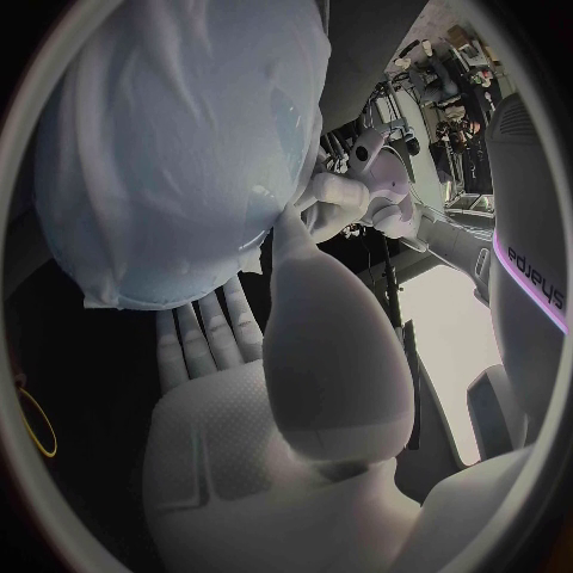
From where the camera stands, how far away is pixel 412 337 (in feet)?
1.48

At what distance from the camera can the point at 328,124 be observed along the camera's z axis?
1.336ft
